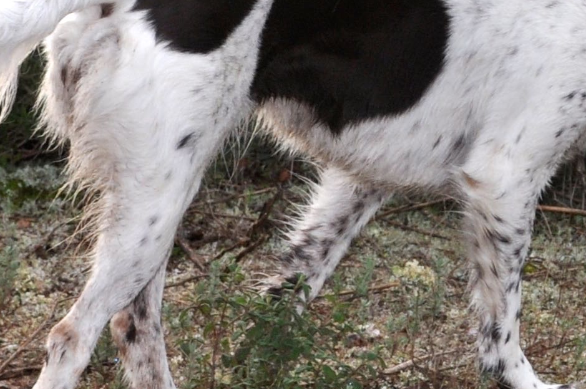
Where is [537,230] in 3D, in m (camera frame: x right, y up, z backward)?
(1.06, -0.16, -11.68)

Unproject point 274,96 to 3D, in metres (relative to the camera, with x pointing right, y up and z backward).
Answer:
(-0.05, 0.26, -7.25)

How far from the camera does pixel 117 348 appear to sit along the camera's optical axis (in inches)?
299

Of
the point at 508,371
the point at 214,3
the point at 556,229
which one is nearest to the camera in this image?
the point at 214,3

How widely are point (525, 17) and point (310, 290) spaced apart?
3.31 feet

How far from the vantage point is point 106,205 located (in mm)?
6744

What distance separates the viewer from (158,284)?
7356mm

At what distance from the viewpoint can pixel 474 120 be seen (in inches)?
313

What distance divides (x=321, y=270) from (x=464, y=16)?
3.92 feet

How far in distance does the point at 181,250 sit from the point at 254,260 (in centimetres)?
30

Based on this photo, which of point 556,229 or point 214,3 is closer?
point 214,3

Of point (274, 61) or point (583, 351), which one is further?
point (583, 351)

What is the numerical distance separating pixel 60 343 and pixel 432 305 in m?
2.39

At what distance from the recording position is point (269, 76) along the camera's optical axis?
7.08 meters

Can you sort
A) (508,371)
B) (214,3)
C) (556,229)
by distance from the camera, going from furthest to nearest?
(556,229) > (508,371) > (214,3)

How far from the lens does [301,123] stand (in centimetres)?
766

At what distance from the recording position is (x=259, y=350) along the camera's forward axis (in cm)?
720

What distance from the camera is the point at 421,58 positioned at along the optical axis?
7.64m

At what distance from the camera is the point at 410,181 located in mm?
8065

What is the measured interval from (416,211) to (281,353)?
15.5 ft

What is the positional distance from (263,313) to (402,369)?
1288 millimetres

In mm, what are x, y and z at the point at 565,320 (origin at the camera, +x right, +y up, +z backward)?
(956, -444, -9498)

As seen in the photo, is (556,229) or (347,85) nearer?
(347,85)
